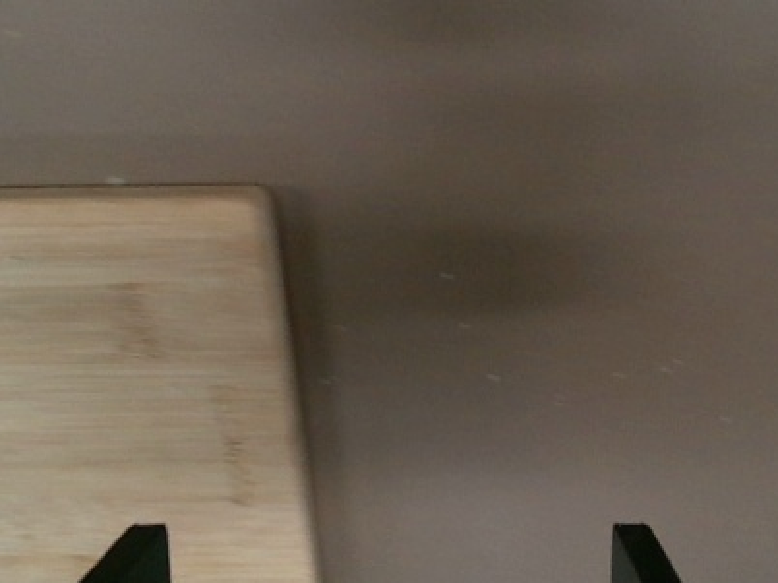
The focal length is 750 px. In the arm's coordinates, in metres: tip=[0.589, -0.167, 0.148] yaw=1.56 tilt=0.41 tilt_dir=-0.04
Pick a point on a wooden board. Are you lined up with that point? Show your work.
Wooden board: at (47, 403)
Going straight down, the gripper lands at: (416, 229)
Offset right in the picture ≈ -0.160 m
Offset up in the picture ≈ -0.073 m
Picture right, in the arm's axes = (cos(yaw), sin(yaw)) = (cos(1.56), sin(1.56)) = (0.011, 1.000)
Picture up, in the arm's axes = (-sin(yaw), cos(yaw)) = (-1.000, 0.011)
Move = offset right × picture right + offset up × picture up = -0.160 × (0.011, 1.000) + (-0.073) × (-1.000, 0.011) = (0.071, -0.161) m
New position = tip + move = (0.589, -0.167) + (0.071, -0.161) = (0.660, -0.328) m
Distance to move = √(0.071² + (-0.161)²) = 0.176 m
Lined up (within 0.02 m)? 0.176 ≥ 0.02, so no
